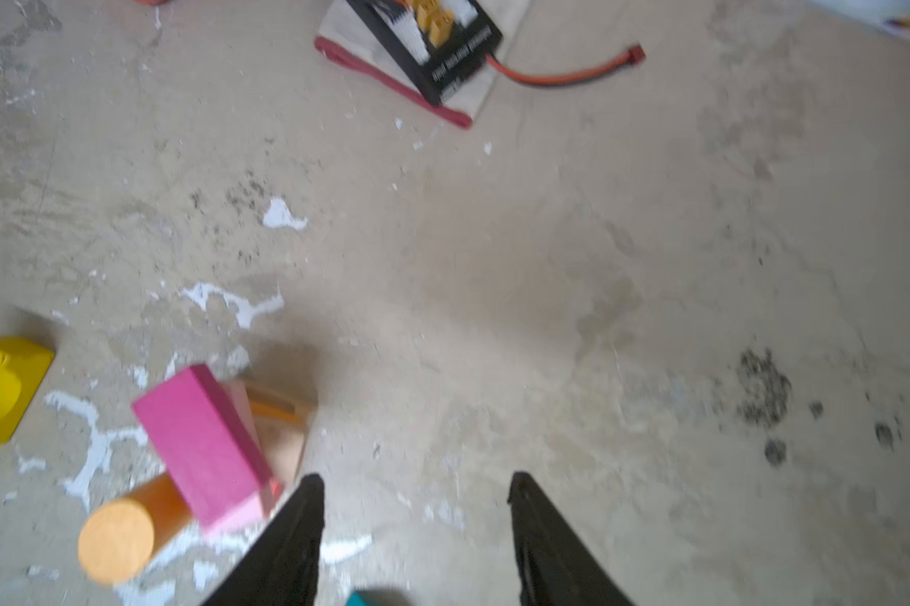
Input: Turn this picture upside down. Is the magenta block at (219, 472) then on the left or right of the yellow block at (14, 360)?
Output: left
Input: Which sideways nudge to the magenta block at (219, 472) is the risky one with the yellow block at (14, 360) nearby, right or left from the camera's view?
Output: left
